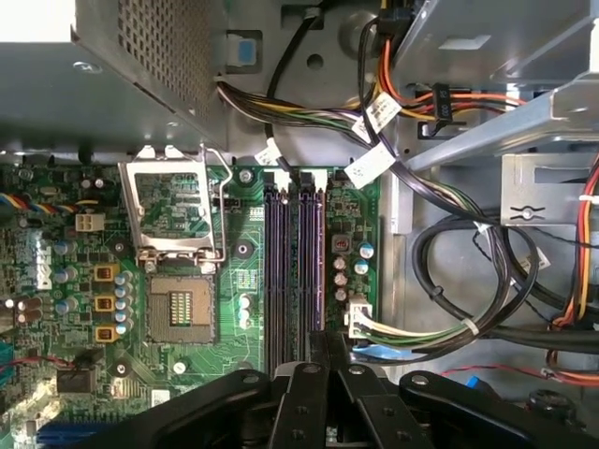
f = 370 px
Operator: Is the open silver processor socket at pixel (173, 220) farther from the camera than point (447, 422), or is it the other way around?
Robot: the open silver processor socket at pixel (173, 220)
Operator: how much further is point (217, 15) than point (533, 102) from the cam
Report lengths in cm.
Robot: roughly 11.0 cm
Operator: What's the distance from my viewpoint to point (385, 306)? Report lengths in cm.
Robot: roughly 23.2 cm
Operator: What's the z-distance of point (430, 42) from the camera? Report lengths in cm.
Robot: roughly 15.8 cm
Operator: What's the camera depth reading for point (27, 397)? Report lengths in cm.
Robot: roughly 22.8 cm
